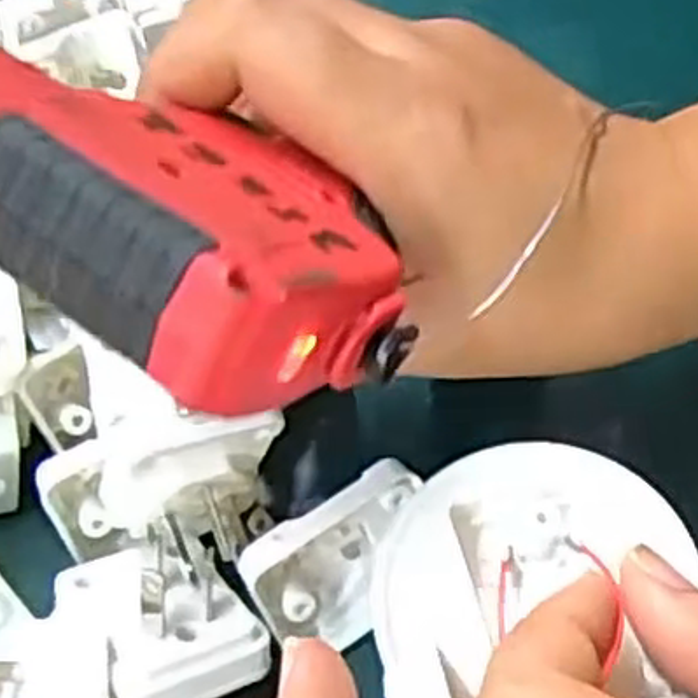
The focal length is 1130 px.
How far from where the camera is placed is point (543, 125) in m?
0.239

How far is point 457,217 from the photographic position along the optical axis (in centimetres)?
23.0

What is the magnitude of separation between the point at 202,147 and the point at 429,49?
0.183 feet

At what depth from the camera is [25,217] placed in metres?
0.192

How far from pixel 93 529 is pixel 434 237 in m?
0.120

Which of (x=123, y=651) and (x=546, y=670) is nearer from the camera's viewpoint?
(x=546, y=670)

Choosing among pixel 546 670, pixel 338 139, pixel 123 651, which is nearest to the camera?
pixel 546 670

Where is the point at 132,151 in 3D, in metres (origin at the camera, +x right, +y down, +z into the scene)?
(-0.037, -0.034, 0.200)

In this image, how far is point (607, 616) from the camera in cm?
19.1

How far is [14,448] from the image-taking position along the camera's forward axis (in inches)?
11.46

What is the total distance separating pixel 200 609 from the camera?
0.272m

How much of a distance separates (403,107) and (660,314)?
0.248 ft

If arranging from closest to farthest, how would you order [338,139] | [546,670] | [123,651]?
[546,670]
[338,139]
[123,651]

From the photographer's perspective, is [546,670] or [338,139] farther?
[338,139]

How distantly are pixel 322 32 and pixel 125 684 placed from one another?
0.147 metres

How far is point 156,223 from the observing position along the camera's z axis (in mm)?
184

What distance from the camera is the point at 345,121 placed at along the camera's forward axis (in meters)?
0.221

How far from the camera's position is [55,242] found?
191 millimetres

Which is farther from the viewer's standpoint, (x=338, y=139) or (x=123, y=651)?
(x=123, y=651)

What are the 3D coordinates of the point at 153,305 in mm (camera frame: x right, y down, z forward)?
(-31, -7, 186)

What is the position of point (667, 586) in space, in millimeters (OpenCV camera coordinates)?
(56, 42, 196)

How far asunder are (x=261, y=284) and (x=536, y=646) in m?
0.071

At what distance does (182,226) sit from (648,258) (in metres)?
0.109
